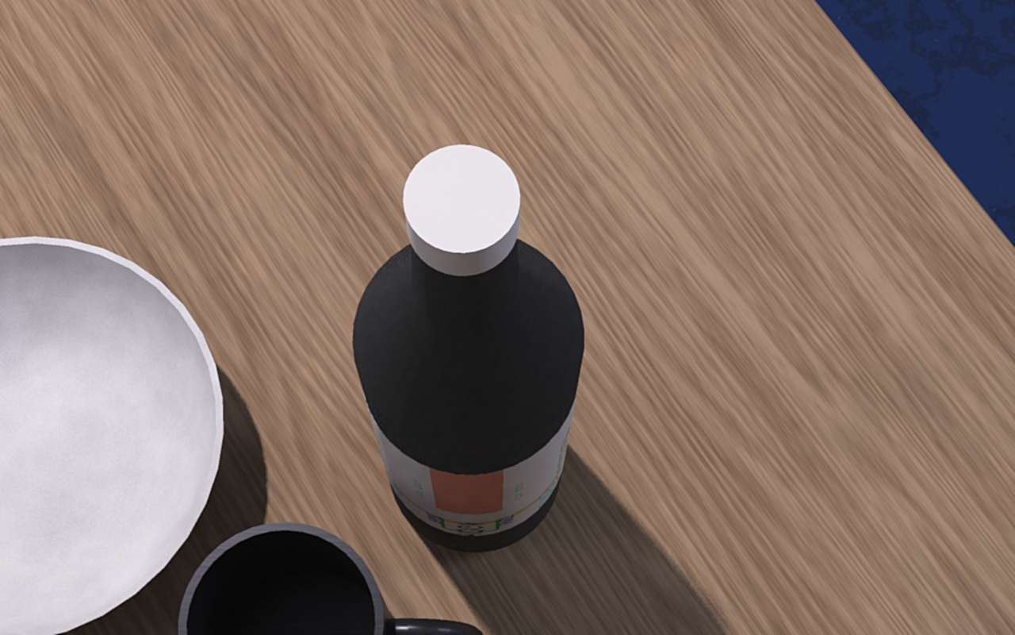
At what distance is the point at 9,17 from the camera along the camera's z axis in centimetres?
75.3

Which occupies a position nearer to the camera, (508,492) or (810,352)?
(508,492)

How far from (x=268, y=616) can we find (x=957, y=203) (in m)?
0.37

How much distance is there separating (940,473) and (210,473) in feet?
1.04

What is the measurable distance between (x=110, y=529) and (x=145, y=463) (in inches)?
1.25

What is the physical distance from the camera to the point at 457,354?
18.15 inches

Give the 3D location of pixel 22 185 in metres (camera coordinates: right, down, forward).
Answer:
(-0.226, -0.062, 0.725)

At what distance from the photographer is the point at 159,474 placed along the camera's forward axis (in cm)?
67.2

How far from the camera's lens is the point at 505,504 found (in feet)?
1.92

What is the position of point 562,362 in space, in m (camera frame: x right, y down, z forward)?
(0.017, 0.014, 0.492)

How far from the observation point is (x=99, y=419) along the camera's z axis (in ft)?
2.25

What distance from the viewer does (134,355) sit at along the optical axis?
2.250ft

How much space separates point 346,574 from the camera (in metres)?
0.65

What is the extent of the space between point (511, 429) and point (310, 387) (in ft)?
0.73

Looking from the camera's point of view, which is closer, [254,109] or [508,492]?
[508,492]

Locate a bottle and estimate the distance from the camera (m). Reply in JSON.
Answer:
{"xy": [469, 358], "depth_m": 0.462}

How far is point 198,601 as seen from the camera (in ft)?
1.90
